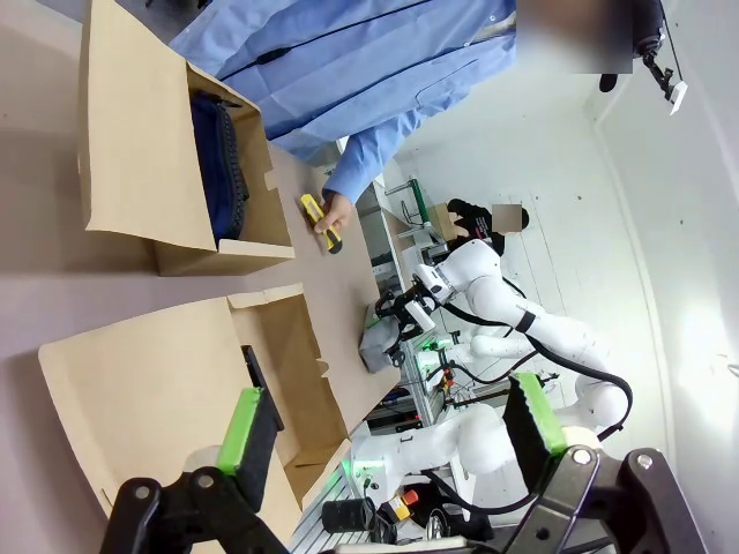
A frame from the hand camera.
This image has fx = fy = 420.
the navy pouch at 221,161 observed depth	45.3 centimeters
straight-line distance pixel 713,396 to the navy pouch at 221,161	342.4 centimeters
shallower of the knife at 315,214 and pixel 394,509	The knife at 315,214
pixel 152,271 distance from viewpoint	41.4 centimeters
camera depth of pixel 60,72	31.5 centimeters
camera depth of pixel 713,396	227.5 centimeters
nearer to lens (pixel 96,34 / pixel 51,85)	Pixel 96,34
